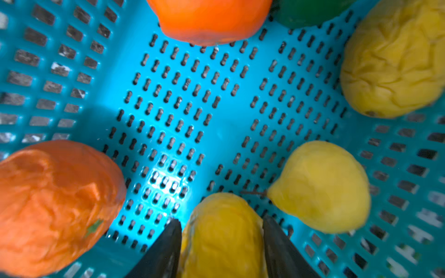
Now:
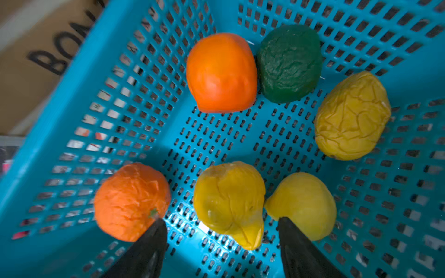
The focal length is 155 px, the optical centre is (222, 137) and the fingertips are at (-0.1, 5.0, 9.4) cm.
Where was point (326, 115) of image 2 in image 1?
[377, 45]
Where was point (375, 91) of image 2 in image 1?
out of view
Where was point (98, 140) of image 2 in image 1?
out of view
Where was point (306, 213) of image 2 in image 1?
[332, 201]
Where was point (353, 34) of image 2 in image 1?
out of view
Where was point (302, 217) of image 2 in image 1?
[326, 206]
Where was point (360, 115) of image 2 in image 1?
[438, 42]
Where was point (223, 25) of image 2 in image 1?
out of view
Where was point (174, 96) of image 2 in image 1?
[111, 11]
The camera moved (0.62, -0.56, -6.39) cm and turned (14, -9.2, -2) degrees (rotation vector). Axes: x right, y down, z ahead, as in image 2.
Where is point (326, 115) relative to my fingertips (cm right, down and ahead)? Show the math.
Same point in image 1: (377, 45)
Lens distortion: small
Without the rotation = (377, 45) rotated by (-14, 9.2, 2) degrees = (416, 85)
Parallax in x = 416 - 326 = 90 px
Pixels from centre = 416 - 222 = 194 px
Depth = (focal length · move right - pixels from centre · move ahead) / parallax = (155 · 0.62 - 194 · (-6.39)) / 90 = (96.1 - (-1239.66)) / 90 = 1335.76 / 90 = 14.8 cm
Right of the camera = (x - centre x) · depth / focal length = (326 - 222) · 14.8 / 155 = 9.9 cm
Down from the camera = (y - centre y) · depth / focal length = (115 - 137) · 14.8 / 155 = -2.1 cm
Offset = (right, down, depth) - fingertips = (9.9, -2.1, 14.8) - (-0.1, 5.0, 9.4) = (10.0, -7.1, 5.4) cm
Between the fingers? no
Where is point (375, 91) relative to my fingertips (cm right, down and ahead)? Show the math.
Same point in image 1: out of view, so can't triangulate
Depth ≈ 13.5 cm
Right of the camera ≈ 13.4 cm
Down from the camera ≈ -3.8 cm
Offset = (right, down, depth) - fingertips = (13.4, -3.8, 13.5) - (-0.1, 5.0, 9.4) = (13.5, -8.8, 4.1) cm
Between the fingers? no
